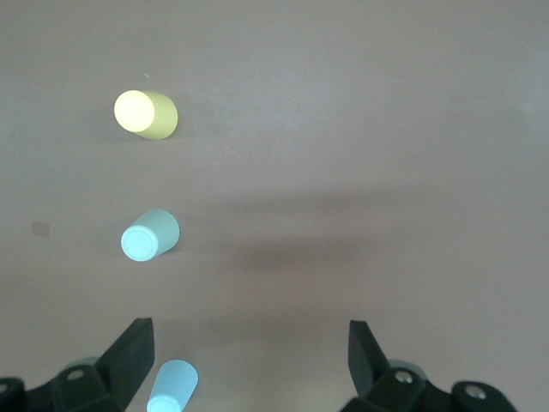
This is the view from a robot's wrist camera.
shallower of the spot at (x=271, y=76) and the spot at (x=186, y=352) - The spot at (x=271, y=76)
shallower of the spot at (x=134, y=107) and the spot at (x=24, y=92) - The spot at (x=134, y=107)
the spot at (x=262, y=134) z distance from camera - 55cm
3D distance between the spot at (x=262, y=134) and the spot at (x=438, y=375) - 56cm
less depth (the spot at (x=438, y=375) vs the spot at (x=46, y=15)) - The spot at (x=46, y=15)
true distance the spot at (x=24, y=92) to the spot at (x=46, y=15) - 12cm
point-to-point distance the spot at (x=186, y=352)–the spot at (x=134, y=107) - 44cm
